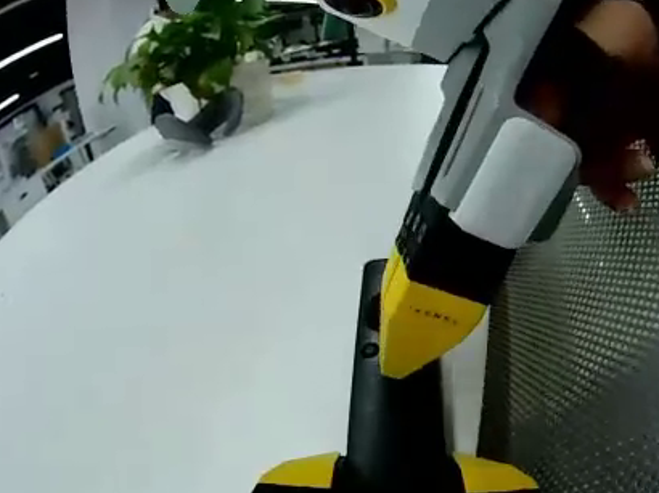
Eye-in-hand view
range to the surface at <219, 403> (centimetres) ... 15
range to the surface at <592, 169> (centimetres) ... 9
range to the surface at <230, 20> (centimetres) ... 52
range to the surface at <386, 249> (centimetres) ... 22
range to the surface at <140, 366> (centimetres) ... 18
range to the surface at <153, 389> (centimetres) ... 16
